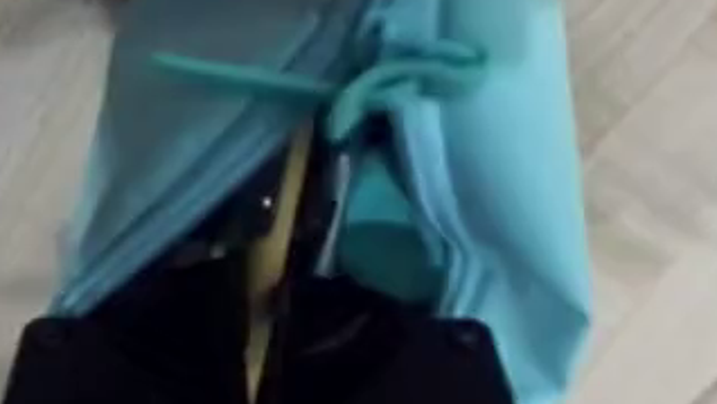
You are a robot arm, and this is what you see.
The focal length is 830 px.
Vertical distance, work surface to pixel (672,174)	0 mm.
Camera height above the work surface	232 mm.
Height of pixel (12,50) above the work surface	0 mm.
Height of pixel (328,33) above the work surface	88 mm.
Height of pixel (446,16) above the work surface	84 mm.
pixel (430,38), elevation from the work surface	88 mm.
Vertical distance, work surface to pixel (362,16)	90 mm.
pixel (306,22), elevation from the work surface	83 mm.
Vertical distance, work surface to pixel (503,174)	75 mm.
